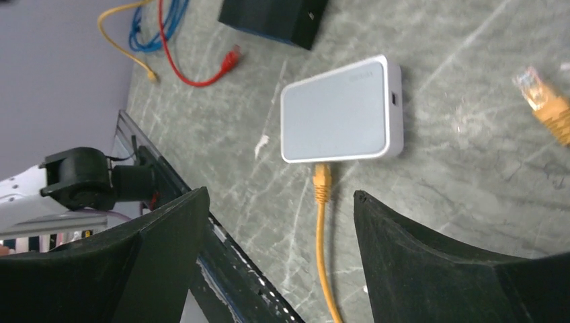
Euclidean distance, fingertips → the small white box at x=341, y=105? Reply in plain English.
Approximately 101 mm.
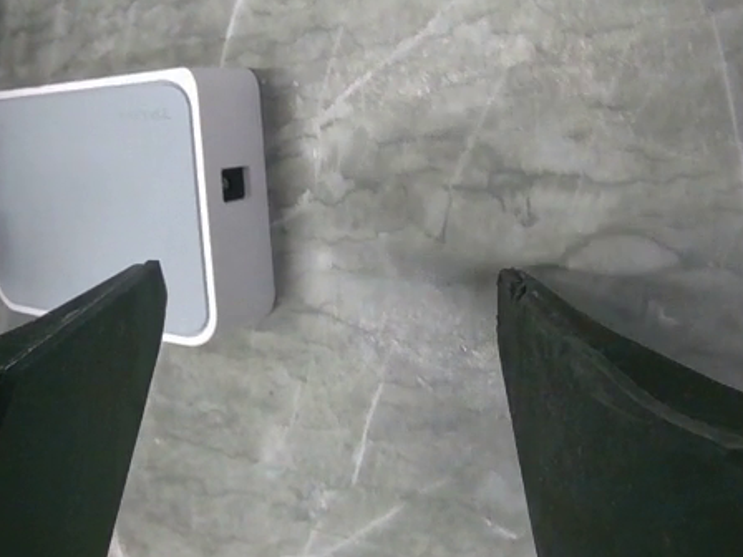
Euclidean distance, fingertips → the small white box at x=121, y=158? Reply in plain English.
Approximately 72 mm.
